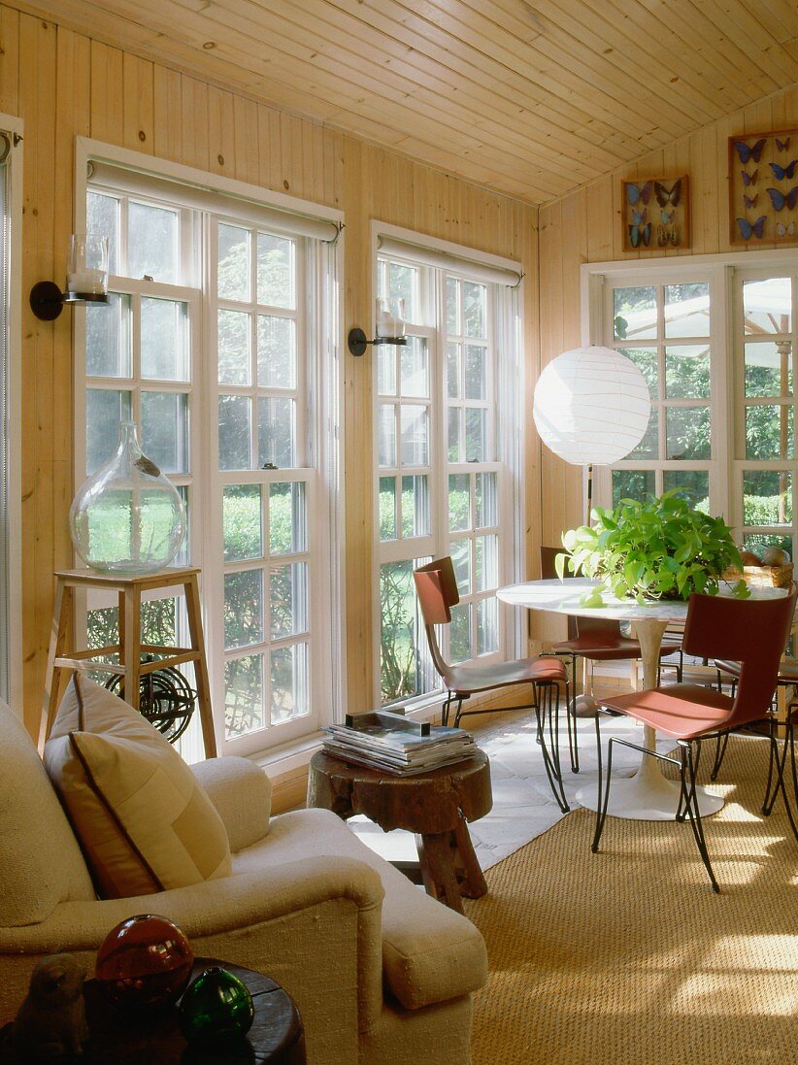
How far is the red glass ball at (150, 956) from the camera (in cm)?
135.5
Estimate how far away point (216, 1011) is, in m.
1.31
